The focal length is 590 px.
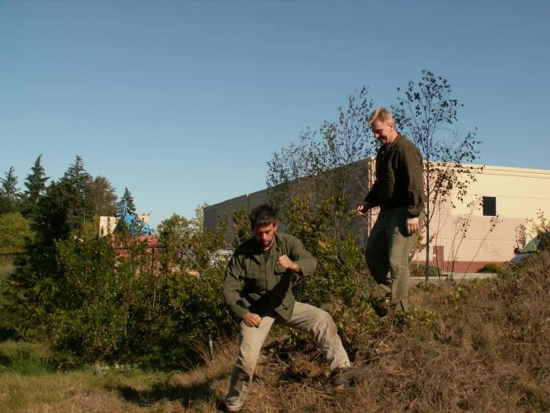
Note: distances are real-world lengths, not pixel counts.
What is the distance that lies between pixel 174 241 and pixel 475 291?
4305 millimetres

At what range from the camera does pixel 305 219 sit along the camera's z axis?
7.79m

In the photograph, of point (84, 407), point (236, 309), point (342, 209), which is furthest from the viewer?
point (342, 209)

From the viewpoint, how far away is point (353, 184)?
20.6 m

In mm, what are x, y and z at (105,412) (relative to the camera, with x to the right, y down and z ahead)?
(-1739, 2115, 6066)

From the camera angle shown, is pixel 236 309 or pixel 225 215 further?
pixel 225 215

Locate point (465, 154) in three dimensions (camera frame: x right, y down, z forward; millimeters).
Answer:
(4355, -1185, 13500)

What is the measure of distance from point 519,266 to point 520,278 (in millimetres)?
694

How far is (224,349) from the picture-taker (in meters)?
7.34

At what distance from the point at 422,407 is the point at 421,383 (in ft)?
0.96

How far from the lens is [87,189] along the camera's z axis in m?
19.5

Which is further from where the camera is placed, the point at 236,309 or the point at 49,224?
the point at 49,224

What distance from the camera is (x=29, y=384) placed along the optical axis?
718 cm

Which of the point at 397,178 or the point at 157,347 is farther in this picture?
the point at 157,347

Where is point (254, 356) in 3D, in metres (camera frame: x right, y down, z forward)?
(-0.17, 1.24, 4.89)

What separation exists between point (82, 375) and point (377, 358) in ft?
13.6

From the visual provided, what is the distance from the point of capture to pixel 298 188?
22.5 m

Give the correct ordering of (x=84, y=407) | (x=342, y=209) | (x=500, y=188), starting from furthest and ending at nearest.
(x=500, y=188) > (x=342, y=209) > (x=84, y=407)

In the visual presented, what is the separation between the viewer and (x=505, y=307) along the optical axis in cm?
635

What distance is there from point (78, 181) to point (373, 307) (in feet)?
41.1

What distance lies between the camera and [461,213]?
32.7 meters

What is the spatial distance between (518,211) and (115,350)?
33.8 m

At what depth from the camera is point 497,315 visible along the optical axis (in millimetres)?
6102
